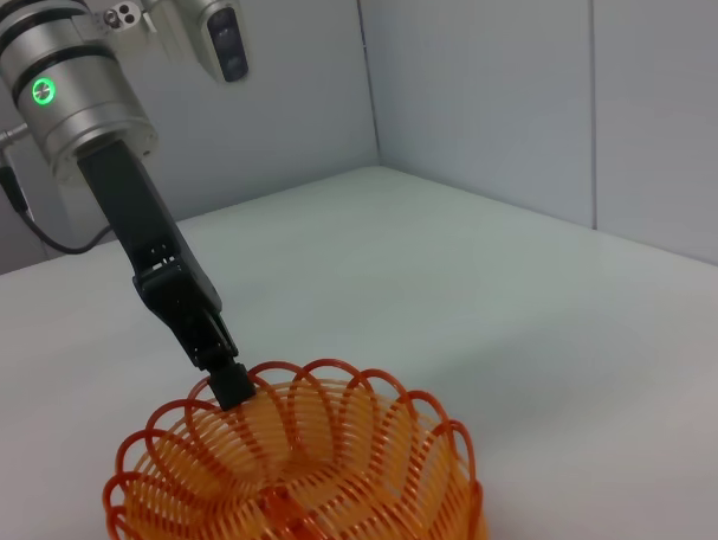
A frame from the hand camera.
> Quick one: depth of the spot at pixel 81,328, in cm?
64.1
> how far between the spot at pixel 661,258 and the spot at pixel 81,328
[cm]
49.5
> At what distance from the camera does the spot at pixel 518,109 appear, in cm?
67.8
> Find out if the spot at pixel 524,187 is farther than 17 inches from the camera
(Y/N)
Y
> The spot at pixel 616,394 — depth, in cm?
40.7
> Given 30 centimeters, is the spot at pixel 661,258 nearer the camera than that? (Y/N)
N
